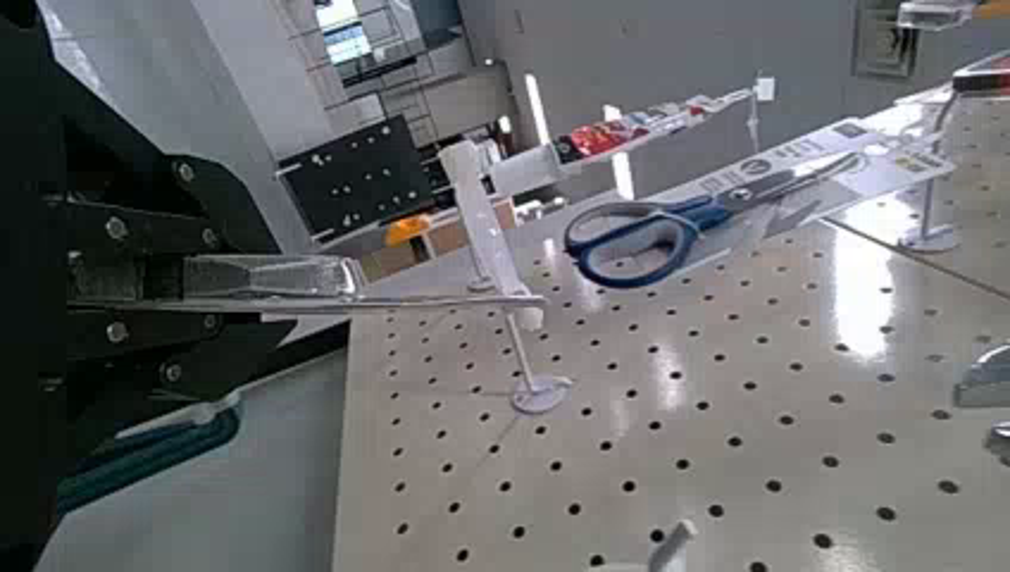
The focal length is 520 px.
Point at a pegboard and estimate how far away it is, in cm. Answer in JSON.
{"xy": [358, 179], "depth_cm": 434.4}
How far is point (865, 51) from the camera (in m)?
1.829
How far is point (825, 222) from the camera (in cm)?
40.3
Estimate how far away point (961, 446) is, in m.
0.224
